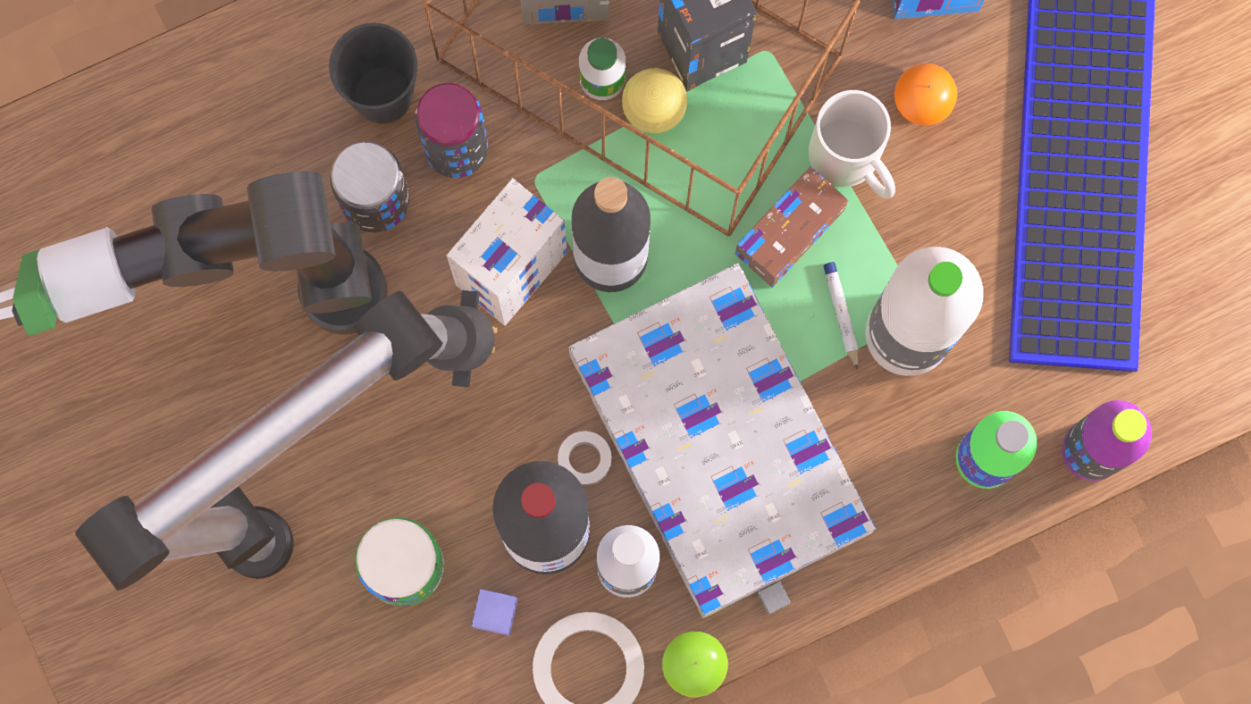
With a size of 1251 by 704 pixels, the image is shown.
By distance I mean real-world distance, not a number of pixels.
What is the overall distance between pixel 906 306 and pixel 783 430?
235 mm

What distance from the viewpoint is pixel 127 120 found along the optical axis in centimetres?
275.3

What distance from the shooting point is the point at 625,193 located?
243.6 centimetres

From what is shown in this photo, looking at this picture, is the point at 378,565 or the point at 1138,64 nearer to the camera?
the point at 378,565

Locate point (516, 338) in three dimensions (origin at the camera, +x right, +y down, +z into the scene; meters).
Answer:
(-0.112, -0.014, 2.720)

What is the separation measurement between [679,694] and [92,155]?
2.681 ft

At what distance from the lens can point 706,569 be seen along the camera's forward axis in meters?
2.624

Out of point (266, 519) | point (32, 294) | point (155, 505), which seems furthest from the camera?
point (266, 519)

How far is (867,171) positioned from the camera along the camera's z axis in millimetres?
2703

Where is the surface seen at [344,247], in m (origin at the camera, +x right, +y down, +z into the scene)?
(-0.265, -0.099, 2.515)

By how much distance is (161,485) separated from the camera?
222.2 cm

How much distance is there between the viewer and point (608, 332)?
8.727ft

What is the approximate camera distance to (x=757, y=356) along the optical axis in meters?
2.657

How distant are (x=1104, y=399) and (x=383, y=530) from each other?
74.4 cm

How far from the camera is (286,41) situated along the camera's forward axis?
2767mm

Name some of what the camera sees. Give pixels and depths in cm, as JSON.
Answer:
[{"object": "keyboard", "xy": [1082, 184], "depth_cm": 273.1}, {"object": "bottle", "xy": [923, 311], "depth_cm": 245.9}]

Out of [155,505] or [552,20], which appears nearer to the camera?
[155,505]

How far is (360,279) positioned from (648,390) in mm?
309
